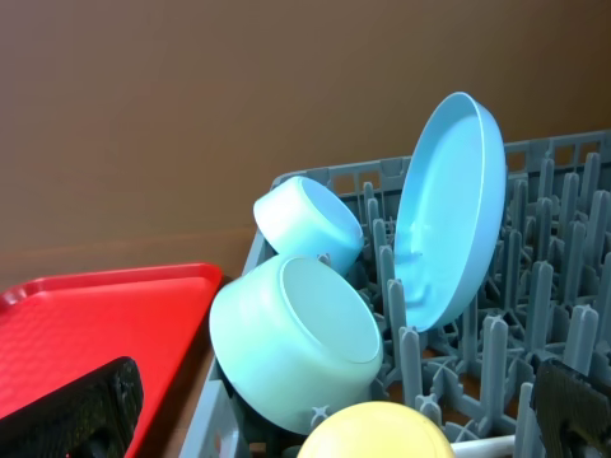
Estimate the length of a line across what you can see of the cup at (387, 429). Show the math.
Real span ≈ 4.7 cm
Endpoints: (315, 429), (439, 429)
Span in pixels = 439 − 315 = 124 px
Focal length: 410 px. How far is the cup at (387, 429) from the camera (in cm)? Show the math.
Distance from the camera = focal length × real span / span in pixels = 410 × 4.7 / 124 = 15.5 cm
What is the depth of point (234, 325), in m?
0.238
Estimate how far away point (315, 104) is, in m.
0.565
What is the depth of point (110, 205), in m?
0.637
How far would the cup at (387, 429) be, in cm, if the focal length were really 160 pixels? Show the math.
Distance from the camera = focal length × real span / span in pixels = 160 × 4.7 / 124 = 6.1 cm
